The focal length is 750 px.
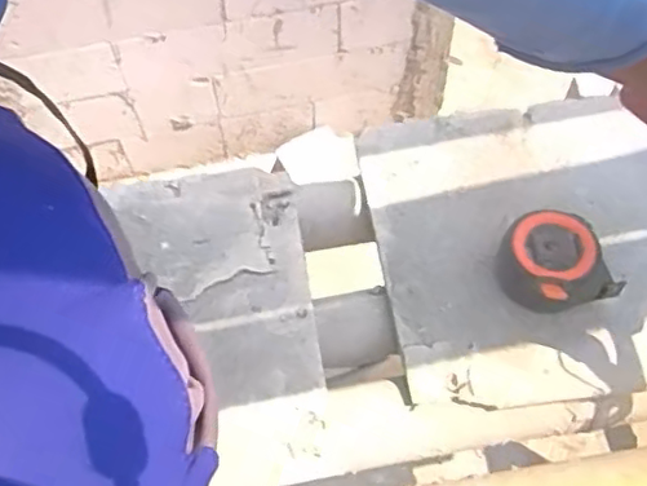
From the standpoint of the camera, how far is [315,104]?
2.230 meters

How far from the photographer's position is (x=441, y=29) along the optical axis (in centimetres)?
210.5

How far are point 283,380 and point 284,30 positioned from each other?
5.177 ft

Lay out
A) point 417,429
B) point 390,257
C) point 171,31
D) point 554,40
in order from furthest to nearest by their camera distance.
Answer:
point 171,31 > point 390,257 > point 417,429 > point 554,40

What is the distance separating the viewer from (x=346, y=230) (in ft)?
2.019

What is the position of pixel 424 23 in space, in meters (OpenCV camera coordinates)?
(0.273, -0.592, 2.034)

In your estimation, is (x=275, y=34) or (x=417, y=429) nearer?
(x=417, y=429)

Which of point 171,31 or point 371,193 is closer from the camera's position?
point 371,193

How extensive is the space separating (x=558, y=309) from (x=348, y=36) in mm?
1588

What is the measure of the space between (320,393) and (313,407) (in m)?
0.012

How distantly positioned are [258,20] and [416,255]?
1.496 metres

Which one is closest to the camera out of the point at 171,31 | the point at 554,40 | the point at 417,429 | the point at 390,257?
the point at 554,40

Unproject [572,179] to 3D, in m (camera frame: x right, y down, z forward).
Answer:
(0.198, -0.051, 0.598)

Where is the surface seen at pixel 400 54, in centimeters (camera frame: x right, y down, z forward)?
(21.6, -52.4, 209.8)

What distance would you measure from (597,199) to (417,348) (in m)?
0.192

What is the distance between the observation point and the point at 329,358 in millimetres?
551

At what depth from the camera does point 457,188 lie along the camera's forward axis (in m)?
0.597

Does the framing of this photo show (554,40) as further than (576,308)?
No

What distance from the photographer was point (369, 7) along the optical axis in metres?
1.936

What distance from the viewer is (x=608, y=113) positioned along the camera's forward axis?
0.630 m

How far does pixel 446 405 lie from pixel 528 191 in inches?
7.36

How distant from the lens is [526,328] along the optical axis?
53.6cm

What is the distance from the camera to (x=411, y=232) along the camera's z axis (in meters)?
0.579
